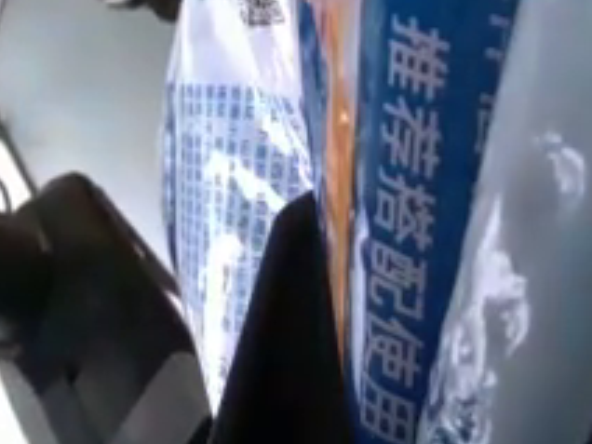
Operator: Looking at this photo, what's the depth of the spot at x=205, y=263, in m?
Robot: 0.148 metres
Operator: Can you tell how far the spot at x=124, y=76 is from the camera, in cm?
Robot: 234.9 centimetres
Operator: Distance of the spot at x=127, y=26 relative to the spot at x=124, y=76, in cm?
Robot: 13.0 centimetres
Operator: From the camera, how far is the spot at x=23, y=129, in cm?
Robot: 283.4 centimetres
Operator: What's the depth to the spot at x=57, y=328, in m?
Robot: 0.573 metres
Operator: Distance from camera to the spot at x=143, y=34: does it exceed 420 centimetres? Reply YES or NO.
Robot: NO
